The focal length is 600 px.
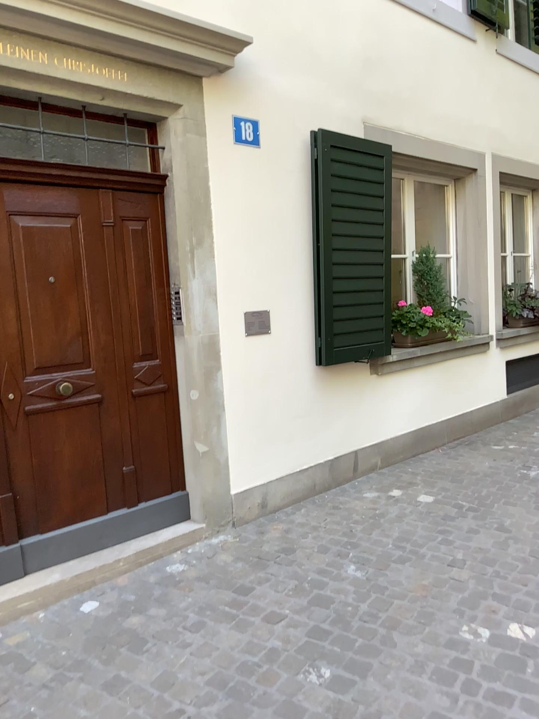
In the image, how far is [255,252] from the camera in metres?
3.63

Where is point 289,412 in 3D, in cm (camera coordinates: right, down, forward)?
(12, 36, 388)

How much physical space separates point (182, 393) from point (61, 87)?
1.65m

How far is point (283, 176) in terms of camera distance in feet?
12.3

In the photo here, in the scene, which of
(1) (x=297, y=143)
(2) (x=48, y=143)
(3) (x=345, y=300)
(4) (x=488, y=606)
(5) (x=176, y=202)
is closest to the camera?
(4) (x=488, y=606)

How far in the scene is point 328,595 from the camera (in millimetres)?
2750

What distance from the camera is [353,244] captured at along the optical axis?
4.07 meters

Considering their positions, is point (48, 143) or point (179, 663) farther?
point (48, 143)

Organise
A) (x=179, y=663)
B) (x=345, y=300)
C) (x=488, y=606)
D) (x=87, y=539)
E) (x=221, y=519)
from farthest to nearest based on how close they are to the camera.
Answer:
(x=345, y=300) > (x=221, y=519) > (x=87, y=539) > (x=488, y=606) > (x=179, y=663)

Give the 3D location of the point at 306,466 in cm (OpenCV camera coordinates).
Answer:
(24, 72, 398)

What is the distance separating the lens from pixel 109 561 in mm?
3018

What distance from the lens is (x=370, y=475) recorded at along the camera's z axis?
4402 millimetres

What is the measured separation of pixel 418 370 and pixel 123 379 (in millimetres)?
2580

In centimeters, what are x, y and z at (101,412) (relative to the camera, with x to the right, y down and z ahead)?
(-90, 29, 316)

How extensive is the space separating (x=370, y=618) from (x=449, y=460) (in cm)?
230

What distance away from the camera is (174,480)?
11.4 feet

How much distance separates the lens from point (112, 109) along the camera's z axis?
10.1ft

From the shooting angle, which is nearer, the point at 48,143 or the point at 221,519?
the point at 48,143

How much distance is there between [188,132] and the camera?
3.26 m

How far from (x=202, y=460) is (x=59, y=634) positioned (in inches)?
47.0

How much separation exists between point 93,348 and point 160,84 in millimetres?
1418

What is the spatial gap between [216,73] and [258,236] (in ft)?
3.03

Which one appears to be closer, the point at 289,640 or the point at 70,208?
the point at 289,640
